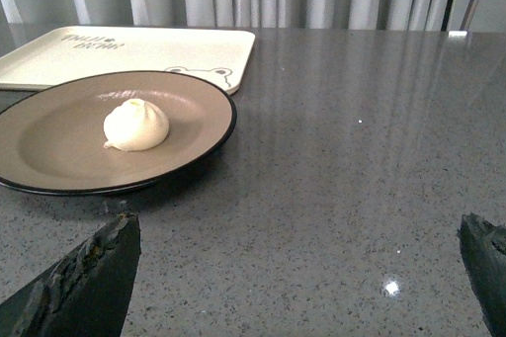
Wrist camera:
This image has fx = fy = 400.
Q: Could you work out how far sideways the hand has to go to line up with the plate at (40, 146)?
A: left 20.7cm
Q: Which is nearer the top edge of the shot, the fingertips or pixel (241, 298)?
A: the fingertips
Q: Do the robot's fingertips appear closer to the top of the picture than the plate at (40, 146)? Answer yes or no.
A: no
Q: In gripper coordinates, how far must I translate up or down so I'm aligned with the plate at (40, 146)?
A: down 11.5cm
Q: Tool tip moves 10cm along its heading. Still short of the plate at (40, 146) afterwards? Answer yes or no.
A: yes
